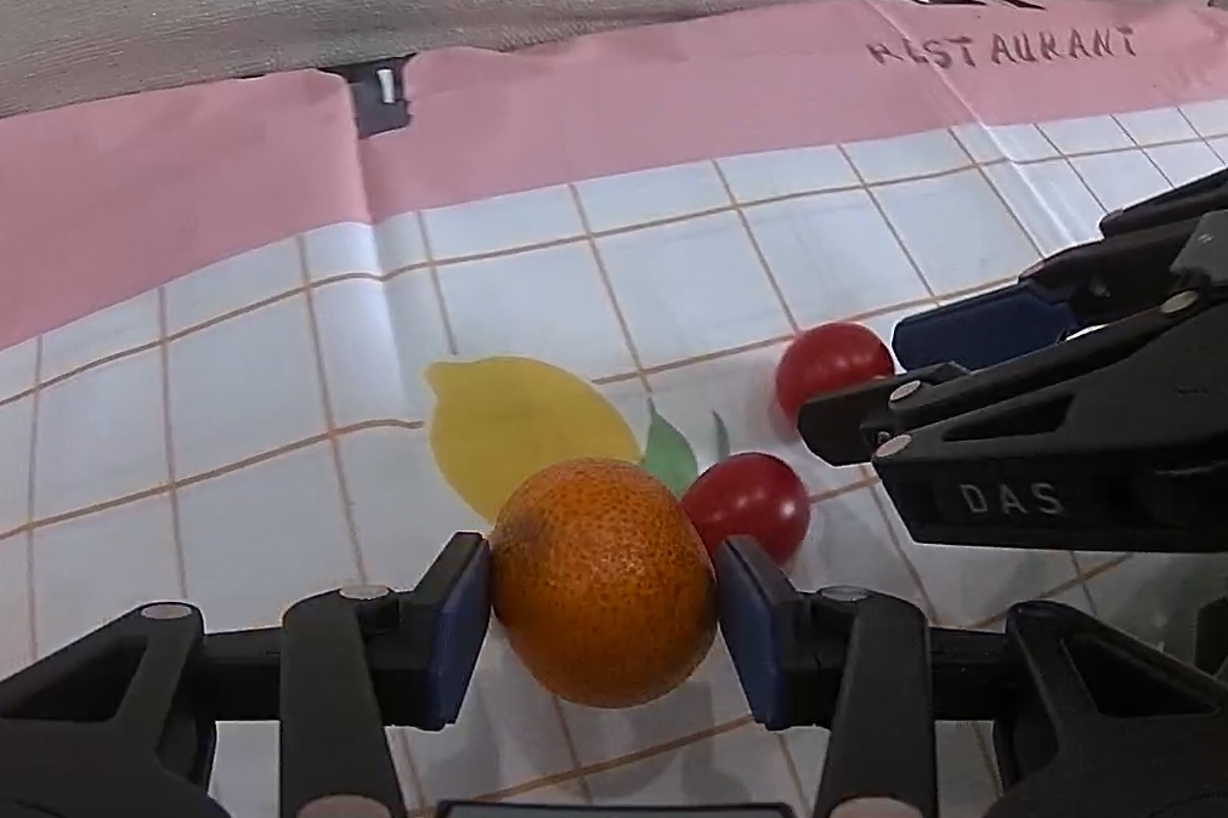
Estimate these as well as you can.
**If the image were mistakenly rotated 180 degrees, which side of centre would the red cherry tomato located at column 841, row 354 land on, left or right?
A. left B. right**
A

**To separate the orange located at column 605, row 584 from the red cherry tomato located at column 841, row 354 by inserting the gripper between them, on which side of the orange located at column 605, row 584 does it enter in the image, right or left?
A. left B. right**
B

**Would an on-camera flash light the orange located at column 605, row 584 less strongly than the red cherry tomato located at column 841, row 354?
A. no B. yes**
A

